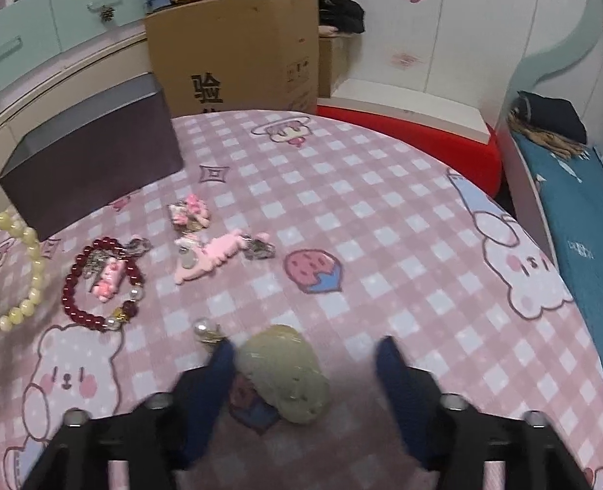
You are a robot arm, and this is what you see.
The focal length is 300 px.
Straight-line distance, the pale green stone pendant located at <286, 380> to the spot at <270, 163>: 0.16 m.
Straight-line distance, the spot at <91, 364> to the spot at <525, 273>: 0.25 m.
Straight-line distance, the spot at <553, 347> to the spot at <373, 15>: 1.40 m.
